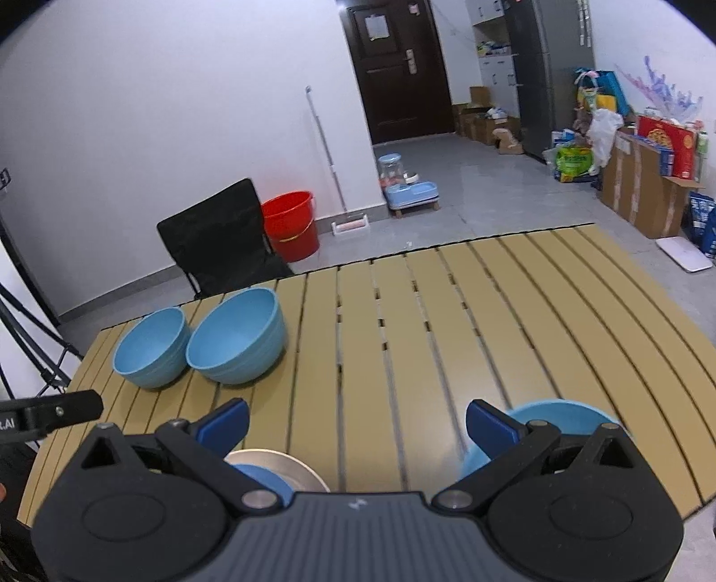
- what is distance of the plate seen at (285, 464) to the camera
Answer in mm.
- Around 293 mm.
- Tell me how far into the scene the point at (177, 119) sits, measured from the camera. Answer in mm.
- Around 1343 mm.
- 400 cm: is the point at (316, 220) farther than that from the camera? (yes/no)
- No.
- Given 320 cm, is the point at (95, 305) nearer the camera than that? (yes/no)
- Yes.
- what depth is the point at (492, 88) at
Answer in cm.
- Around 284.4 cm.
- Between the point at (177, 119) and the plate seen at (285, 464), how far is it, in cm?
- Around 186.1 cm.
